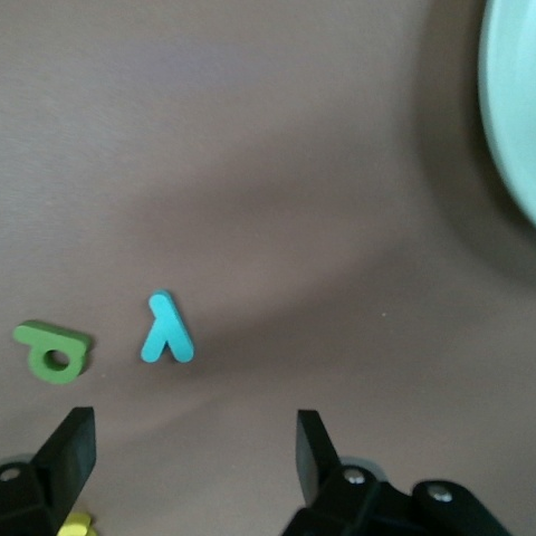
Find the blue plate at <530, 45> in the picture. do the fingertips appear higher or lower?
The fingertips are lower in the picture.
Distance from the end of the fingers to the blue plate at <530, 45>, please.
The gap is 8 in.
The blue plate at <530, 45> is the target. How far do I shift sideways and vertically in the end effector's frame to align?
It's 5 in to the right and 6 in up.
